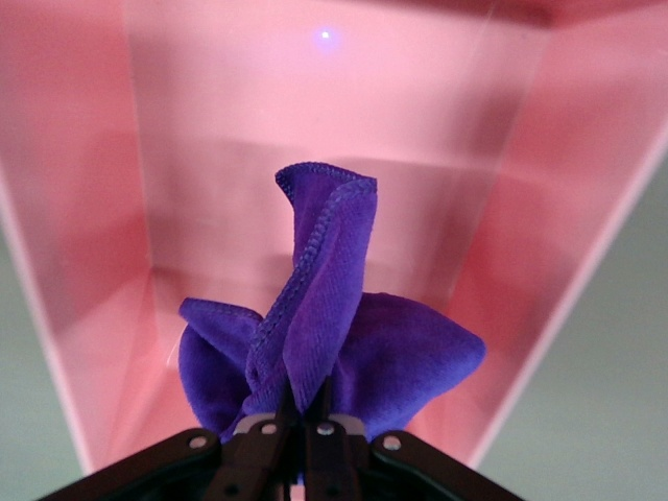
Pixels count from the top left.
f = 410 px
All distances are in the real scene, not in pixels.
**Question:** What is the direct line distance between pixel x=453, y=74 and pixel x=216, y=252?
**Answer:** Roughly 0.188 m in a straight line.

**Question:** I'd like to know which is nearer the camera: pixel x=53, y=311 or pixel x=262, y=425.
**Answer:** Pixel x=262, y=425, by the look of it.

**Question:** What's the camera depth reading for pixel x=252, y=133?
**Answer:** Roughly 0.239 m from the viewpoint.

**Question:** Give an estimate of the distance between pixel x=252, y=133 and pixel x=262, y=425.
**Answer:** The distance is about 0.173 m.

**Question:** Distance of pixel x=569, y=169 from the lens?
**Answer:** Depth: 0.186 m.

**Question:** quick q: pixel x=537, y=414 farther from cam than pixel x=216, y=252?
**Answer:** yes

**Question:** depth of pixel x=453, y=74
**Answer:** 0.223 m from the camera.

